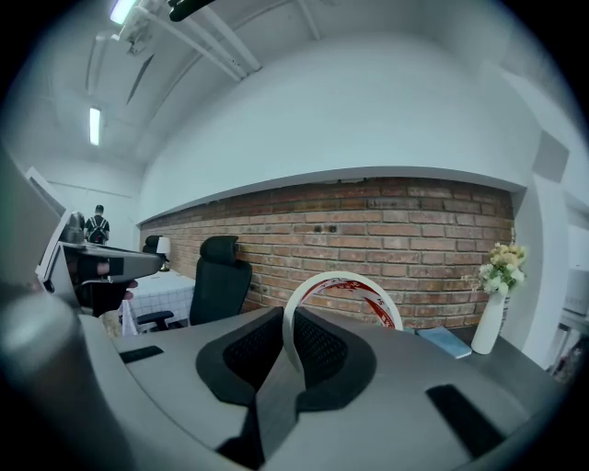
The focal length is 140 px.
please estimate depth for pixel 334,150
Tell me briefly.
It's about 50.2 centimetres away.
depth from camera for pixel 208,128
Tell me briefly.
Pixel 208,128 sits about 94.9 centimetres away.
Quick one: depth of pixel 291,276? Tell me briefly.
Its depth is about 69.9 centimetres.
Which one is farther, camera-wise: pixel 191,197 or pixel 166,235? Tell me briefly.
Probably pixel 166,235.
